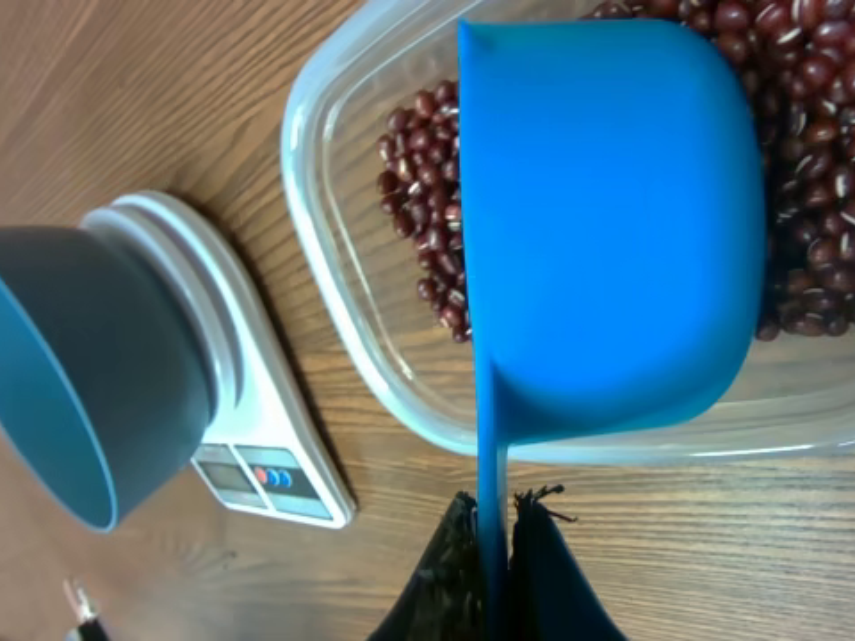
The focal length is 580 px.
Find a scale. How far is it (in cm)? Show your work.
Pixel: (262, 462)
Opposite edges: (138, 193), (292, 520)
Apparent size = sqrt((292 - 138)^2 + (520 - 193)^2) = 361 px
Real size ≈ 21.7 cm
Distance from the camera = focal length * real size / apparent size = 580 * 21.7 / 361 = 34.9 cm
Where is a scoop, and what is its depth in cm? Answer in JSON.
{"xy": [615, 241], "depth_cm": 9.7}
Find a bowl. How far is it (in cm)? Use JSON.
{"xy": [829, 394], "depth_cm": 17.5}
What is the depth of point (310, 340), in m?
0.315
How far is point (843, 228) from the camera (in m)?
0.119
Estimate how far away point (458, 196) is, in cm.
16.6
